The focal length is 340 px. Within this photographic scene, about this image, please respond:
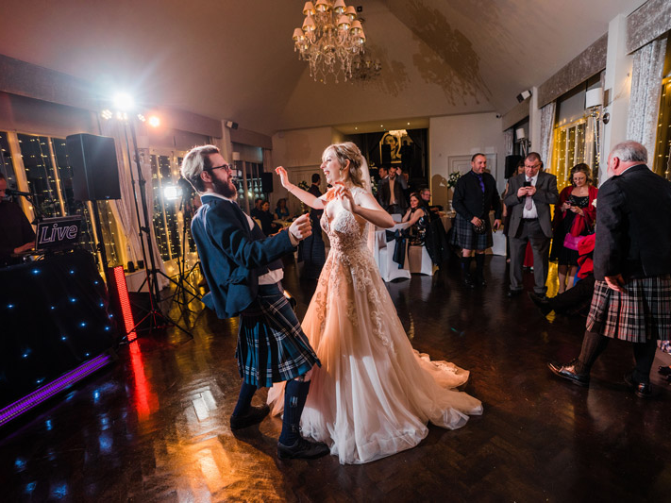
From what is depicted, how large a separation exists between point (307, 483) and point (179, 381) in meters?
1.64

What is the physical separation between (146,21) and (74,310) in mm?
4027

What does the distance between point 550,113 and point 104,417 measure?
7.67 metres

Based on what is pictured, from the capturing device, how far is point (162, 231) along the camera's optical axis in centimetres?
703

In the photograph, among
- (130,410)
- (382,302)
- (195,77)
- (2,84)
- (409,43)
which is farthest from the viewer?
(409,43)

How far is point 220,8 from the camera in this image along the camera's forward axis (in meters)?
5.64

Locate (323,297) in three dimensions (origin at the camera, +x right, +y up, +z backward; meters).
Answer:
(-0.07, -0.29, -2.13)

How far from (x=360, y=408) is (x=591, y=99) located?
443 cm

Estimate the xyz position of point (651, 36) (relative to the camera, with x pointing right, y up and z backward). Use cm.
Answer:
(309, 210, -325)

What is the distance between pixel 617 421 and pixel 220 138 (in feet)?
29.6

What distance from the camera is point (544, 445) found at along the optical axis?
6.19 ft

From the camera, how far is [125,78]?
5.35 metres

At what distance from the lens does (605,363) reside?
269cm

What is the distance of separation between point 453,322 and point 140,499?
3016 mm

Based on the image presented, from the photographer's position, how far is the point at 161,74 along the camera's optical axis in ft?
19.3

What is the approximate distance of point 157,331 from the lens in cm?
410

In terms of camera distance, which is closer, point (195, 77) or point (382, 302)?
point (382, 302)

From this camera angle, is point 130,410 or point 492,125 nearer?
point 130,410

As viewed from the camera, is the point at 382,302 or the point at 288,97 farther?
the point at 288,97

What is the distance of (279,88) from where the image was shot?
947 cm

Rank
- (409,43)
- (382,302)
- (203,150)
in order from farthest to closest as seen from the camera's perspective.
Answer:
(409,43) → (382,302) → (203,150)

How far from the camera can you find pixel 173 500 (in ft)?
5.76

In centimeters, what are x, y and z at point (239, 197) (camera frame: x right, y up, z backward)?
(-280, 157, -1005)
